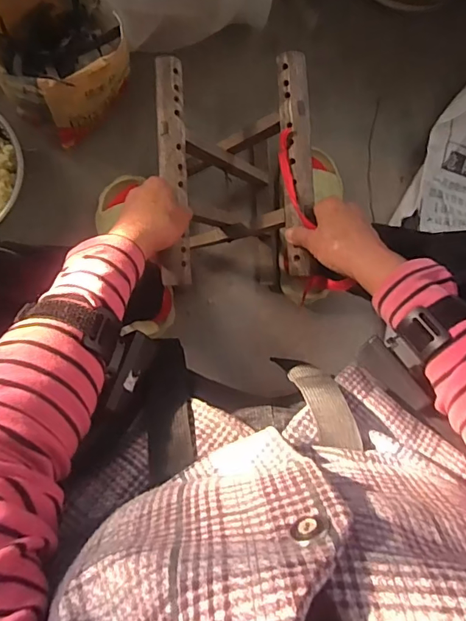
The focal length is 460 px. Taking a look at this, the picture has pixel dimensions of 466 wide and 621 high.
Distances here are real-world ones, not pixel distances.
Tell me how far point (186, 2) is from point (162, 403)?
1.917ft

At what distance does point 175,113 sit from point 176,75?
4.9 cm

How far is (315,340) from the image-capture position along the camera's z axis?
0.81m

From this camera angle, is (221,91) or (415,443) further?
(221,91)

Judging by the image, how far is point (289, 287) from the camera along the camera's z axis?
78.7cm

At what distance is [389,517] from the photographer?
0.24 metres

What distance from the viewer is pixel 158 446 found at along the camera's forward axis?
0.36 metres

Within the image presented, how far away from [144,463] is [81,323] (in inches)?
4.37

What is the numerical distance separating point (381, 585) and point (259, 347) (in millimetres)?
631

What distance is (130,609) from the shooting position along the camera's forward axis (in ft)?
0.66

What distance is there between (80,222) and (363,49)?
0.62 metres

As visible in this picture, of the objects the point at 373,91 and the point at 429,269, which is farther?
the point at 373,91

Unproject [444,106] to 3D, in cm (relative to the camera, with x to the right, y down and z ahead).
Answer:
(37.9, -36.8, 79.1)

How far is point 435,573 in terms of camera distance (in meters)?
0.20

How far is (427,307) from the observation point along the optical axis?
0.40m

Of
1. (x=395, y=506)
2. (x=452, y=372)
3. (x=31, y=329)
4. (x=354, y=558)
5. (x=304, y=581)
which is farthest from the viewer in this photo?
(x=452, y=372)

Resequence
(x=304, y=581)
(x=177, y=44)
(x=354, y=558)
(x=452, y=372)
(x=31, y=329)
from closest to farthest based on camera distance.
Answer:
(x=304, y=581) < (x=354, y=558) < (x=31, y=329) < (x=452, y=372) < (x=177, y=44)

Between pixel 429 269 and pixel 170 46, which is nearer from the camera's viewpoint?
pixel 429 269

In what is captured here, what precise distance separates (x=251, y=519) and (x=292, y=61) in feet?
1.63

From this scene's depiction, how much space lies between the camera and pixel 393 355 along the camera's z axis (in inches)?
17.10

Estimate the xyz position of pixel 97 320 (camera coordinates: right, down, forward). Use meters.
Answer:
(-0.107, 0.005, 0.366)

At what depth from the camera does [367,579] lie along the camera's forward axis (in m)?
0.20

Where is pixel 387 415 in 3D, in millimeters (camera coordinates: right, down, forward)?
(127, 82, 415)
